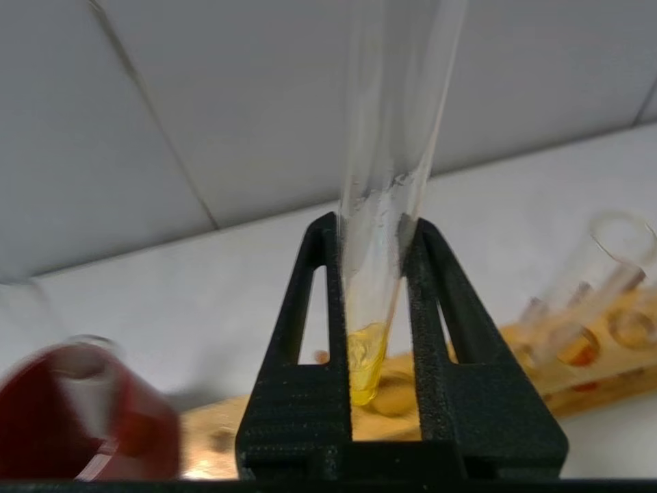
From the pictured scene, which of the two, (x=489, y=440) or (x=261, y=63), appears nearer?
(x=489, y=440)

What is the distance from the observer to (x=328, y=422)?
72 mm

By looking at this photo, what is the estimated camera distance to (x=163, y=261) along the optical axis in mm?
392

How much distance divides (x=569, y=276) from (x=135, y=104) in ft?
1.093

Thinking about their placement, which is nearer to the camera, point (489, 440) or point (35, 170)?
point (489, 440)

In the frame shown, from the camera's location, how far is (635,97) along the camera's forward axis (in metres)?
0.376

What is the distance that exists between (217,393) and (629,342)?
0.829ft

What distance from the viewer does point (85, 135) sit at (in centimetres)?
30.5

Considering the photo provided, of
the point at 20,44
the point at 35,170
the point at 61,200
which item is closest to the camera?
the point at 20,44

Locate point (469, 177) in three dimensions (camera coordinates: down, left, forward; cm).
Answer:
(-6.3, -12.8, 39.9)

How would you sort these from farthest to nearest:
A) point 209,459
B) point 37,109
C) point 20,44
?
point 37,109
point 20,44
point 209,459

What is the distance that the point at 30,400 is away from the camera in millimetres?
244

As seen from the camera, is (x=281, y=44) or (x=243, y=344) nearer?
(x=281, y=44)

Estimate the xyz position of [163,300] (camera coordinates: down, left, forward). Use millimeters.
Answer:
(45, 137, 367)

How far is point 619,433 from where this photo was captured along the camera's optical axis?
10.37 inches

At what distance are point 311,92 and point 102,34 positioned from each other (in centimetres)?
13.2

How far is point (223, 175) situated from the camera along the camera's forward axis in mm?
358

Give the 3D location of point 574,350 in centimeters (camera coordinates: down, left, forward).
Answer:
(5.0, -11.8, 21.0)

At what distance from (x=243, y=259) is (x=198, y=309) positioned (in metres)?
0.057

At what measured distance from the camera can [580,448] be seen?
261 mm

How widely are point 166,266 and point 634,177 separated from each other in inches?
16.23

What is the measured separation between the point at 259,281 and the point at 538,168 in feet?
0.877

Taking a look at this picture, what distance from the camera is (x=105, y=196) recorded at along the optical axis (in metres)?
0.351
